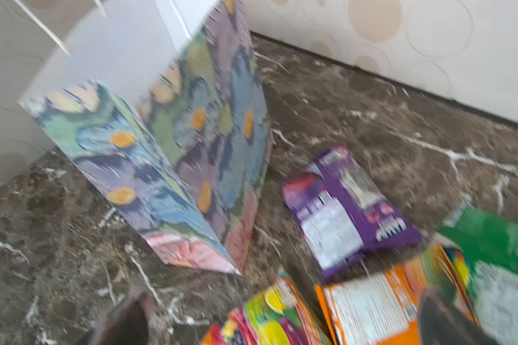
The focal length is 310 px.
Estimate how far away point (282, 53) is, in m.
0.69
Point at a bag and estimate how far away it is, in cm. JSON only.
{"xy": [145, 96], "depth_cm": 20.3}
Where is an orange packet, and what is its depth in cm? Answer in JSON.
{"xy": [368, 307], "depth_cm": 31.8}
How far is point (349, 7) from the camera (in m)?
0.59
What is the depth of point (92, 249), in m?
0.44
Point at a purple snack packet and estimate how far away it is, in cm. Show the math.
Pixel: (349, 220)
Endpoints: (320, 154), (369, 250)
Size in pixels = √((369 − 320)² + (250 − 154)²) = 108 px
Actual size ≈ 14.0 cm
Depth = focal length × actual size ÷ size in pixels = 310 × 14.0 ÷ 108 = 40.2 cm
